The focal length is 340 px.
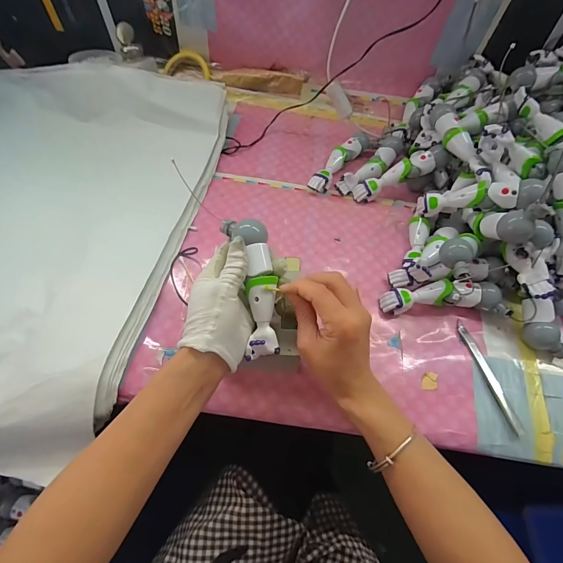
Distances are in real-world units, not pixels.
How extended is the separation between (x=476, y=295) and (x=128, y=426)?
39.9cm

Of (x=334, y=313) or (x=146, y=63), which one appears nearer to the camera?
(x=334, y=313)

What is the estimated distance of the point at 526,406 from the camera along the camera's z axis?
0.38m

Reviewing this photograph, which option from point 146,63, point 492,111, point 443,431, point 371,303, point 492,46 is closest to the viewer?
point 443,431

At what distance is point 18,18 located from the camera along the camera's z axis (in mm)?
646

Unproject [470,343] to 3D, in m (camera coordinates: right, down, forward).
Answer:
(0.228, 0.074, 0.408)

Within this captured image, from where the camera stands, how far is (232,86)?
66.7 centimetres

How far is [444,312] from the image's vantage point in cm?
43.5

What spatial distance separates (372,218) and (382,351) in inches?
8.22

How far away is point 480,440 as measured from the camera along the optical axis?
362mm

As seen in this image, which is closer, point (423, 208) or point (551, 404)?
point (551, 404)

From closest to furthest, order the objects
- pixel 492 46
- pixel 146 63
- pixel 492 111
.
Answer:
pixel 492 111 → pixel 492 46 → pixel 146 63

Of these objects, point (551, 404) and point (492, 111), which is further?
point (492, 111)

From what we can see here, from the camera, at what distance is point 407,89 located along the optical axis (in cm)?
65.0

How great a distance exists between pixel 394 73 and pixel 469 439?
0.62 metres

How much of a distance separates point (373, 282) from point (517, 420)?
0.709ft

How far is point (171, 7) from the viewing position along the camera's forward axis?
0.60m

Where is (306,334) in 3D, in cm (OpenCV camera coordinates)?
(2.3, 5.0, 32.0)

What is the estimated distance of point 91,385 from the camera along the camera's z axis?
1.199 feet

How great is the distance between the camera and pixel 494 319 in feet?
1.42

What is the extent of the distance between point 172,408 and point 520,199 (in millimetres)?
441

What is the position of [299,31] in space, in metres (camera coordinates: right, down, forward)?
(0.031, -0.436, 0.590)

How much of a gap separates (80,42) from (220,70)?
0.29m
